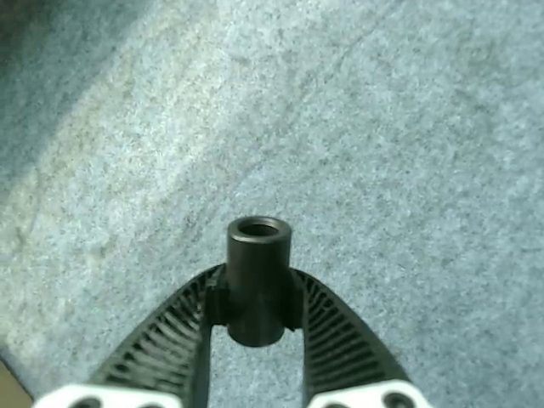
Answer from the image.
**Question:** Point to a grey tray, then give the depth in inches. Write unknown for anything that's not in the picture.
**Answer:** unknown

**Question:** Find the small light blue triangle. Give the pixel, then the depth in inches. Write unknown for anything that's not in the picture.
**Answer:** unknown

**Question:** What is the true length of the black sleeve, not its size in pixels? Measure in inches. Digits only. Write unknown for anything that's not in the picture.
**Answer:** 1.5

